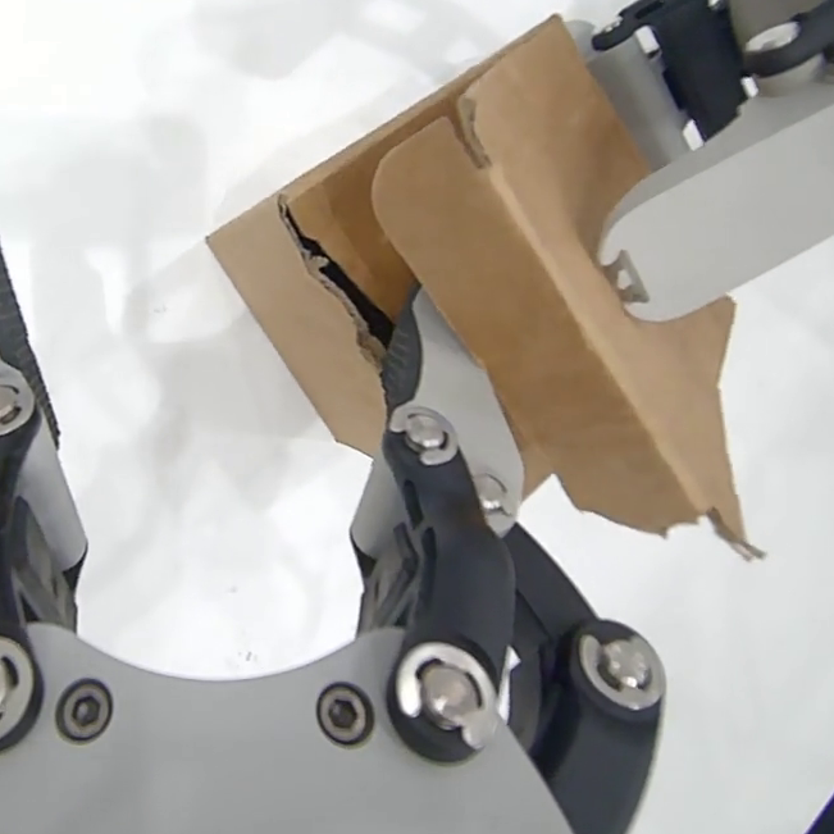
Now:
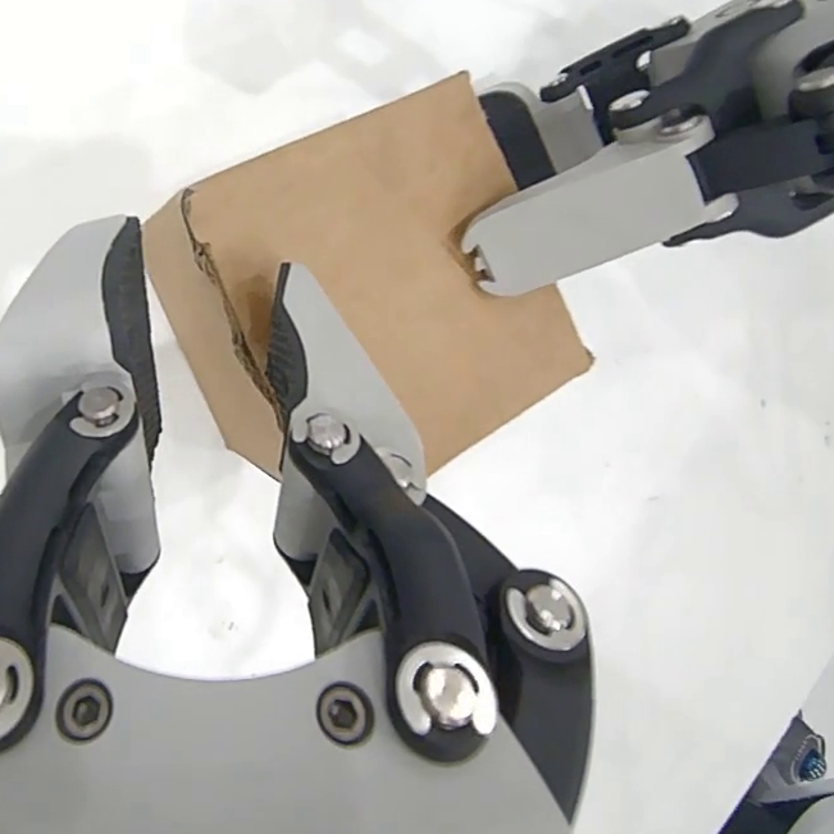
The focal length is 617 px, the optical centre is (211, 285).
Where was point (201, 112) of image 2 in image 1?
[218, 104]
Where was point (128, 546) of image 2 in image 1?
on the gripper
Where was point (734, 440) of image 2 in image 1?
[833, 415]
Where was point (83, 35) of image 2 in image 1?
[87, 34]
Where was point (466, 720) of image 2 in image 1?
on the gripper
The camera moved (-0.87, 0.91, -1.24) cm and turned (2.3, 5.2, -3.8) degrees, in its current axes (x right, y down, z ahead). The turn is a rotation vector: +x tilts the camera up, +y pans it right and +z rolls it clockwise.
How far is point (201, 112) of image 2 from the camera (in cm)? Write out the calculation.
In image 1: (218, 104)
Lens distortion: small
Corrected for the turn = (218, 104) rotated by (-2.3, -5.2, 3.8) degrees = (173, 129)
Disparity in x = 173 - 201 = -28 px
Pixels from centre = 173 - 211 = -38 px
Depth = (focal length * move right - pixels from centre * move ahead) / disparity = (617 * (-0.87) - (-38) * (-1.24)) / (-28) = (-536.79 - 47.12) / (-28) = -583.91 / (-28) = 20.9 cm
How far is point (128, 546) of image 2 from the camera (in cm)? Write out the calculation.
In image 1: it moves with the camera, so can't triangulate
Depth: about 9.2 cm
